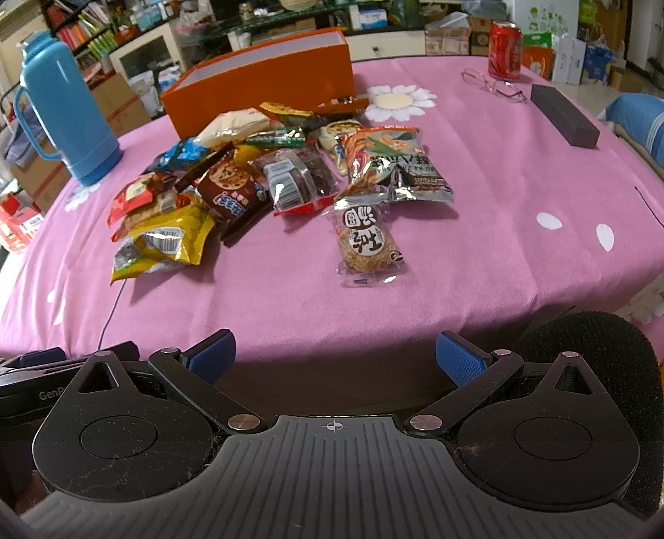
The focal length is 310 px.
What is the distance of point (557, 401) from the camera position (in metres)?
0.054

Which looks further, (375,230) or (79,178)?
(79,178)

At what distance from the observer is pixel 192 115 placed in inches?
15.63

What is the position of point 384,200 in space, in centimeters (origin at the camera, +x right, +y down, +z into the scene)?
(3.8, -4.9, 25.4)

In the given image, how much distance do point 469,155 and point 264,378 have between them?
11.94 inches

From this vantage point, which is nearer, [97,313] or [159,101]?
[97,313]

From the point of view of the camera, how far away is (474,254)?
23.2 centimetres

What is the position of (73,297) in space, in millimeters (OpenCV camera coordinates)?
(-334, 47, 282)

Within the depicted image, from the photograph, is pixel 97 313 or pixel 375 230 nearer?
pixel 375 230

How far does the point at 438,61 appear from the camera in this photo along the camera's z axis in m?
0.534

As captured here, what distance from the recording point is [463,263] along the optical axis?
22.9 centimetres

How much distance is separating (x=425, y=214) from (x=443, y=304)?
91mm

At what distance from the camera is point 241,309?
0.235m

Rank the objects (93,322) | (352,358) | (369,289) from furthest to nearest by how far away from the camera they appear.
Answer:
(93,322) → (369,289) → (352,358)

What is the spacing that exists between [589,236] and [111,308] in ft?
1.581

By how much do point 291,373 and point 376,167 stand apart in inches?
6.92

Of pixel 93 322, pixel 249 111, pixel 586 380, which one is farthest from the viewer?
pixel 249 111

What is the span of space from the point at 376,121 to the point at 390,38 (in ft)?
4.544

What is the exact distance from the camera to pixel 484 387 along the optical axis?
0.068 m

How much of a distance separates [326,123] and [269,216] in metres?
0.159

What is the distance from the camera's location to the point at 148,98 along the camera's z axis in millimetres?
1463

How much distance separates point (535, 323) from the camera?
0.661 feet

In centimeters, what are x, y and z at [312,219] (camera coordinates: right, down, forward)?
(-2.4, -3.7, 28.4)
